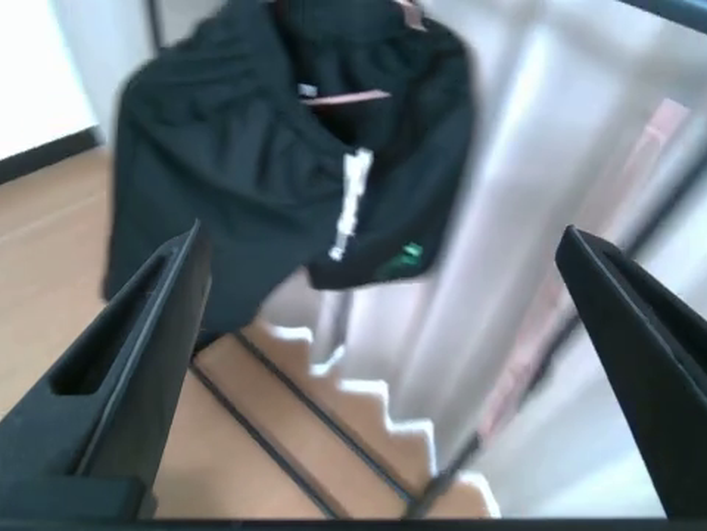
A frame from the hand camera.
* **distance camera to pixel column 199, row 53:** 0.45 meters
* **distance camera to pixel column 55, row 34:** 1.56 meters
* **distance camera to pixel column 71, row 106:** 1.75 meters
* **distance camera to pixel column 33, row 102:** 1.64 meters
* **distance camera to pixel column 439, row 111:** 0.64 meters
* **distance camera to pixel column 411, row 379:** 1.13 meters
* **pixel column 9, row 27 camera distance:** 1.46 meters
* **pixel column 9, row 27 distance from pixel column 71, row 106:** 0.33 meters
